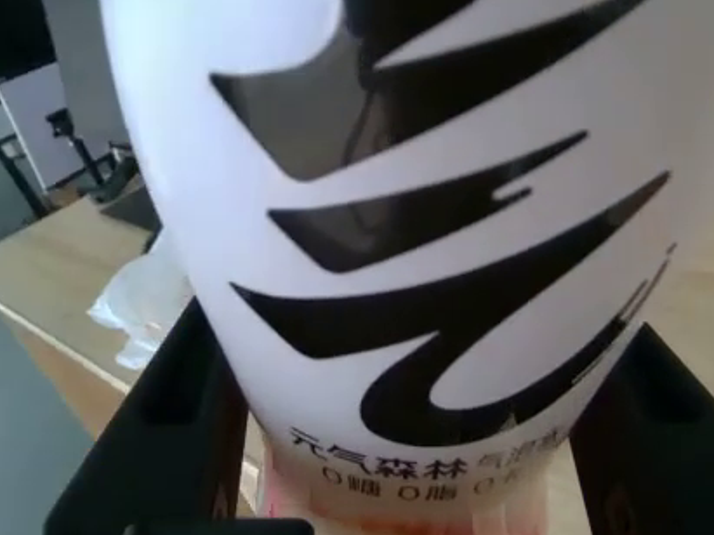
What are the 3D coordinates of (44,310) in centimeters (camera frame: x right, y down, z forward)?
(-38.6, 5.3, 70.7)

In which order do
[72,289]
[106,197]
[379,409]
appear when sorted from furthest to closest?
1. [106,197]
2. [72,289]
3. [379,409]

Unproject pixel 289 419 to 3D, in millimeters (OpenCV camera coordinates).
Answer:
(-10, 22, 81)

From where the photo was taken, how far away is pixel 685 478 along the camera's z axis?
0.071 metres

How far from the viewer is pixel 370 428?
0.075 m

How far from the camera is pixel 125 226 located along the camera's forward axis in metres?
0.885

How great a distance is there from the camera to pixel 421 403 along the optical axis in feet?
0.233

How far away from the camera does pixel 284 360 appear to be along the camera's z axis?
2.88 inches

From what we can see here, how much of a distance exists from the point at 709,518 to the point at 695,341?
0.332 m

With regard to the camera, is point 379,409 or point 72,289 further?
point 72,289

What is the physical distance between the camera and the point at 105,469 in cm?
7.2

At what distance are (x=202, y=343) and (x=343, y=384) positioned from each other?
0.033 meters

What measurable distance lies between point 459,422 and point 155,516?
0.127 feet

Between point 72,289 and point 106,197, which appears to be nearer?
point 72,289

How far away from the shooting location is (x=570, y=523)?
28.2 centimetres

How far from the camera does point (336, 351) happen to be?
6.8cm

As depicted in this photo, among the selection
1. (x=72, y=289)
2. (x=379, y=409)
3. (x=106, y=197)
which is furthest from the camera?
(x=106, y=197)

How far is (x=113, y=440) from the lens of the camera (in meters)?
0.076

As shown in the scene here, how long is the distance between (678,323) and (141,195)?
83.5 cm

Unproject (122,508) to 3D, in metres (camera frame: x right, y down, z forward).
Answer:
(-0.028, 0.029, 0.068)
